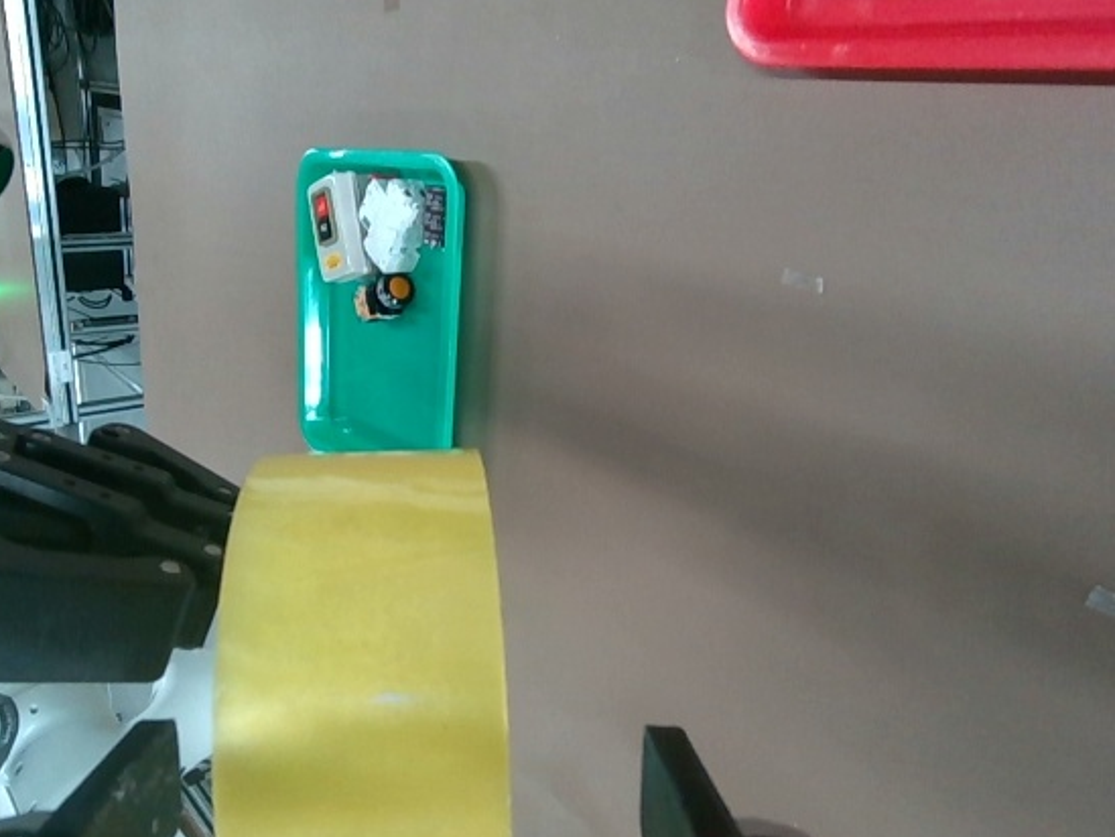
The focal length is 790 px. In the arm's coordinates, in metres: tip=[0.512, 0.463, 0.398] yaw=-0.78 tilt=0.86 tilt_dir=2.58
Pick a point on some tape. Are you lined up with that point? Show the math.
Tape: at (360, 677)
Spot straight below the gripper: (418, 742)
Gap right in the picture ≈ -0.001 m
Gap up in the picture ≈ 0.021 m
Picture right, in the arm's axes = (cos(yaw), sin(yaw)) = (cos(-0.78), sin(-0.78)) = (0.711, -0.703)
Picture up, in the arm's axes = (-sin(yaw), cos(yaw)) = (0.703, 0.711)
Move = gap right × picture right + gap up × picture up = -0.001 × (0.711, -0.703) + 0.021 × (0.703, 0.711) = (0.014, 0.016) m
New position = tip + move = (0.512, 0.463) + (0.014, 0.016) = (0.526, 0.479) m
Distance to move = √(0.014² + 0.016²) = 0.021 m
Lined up (within 0.02 m)? 0.021 ≥ 0.02, so no
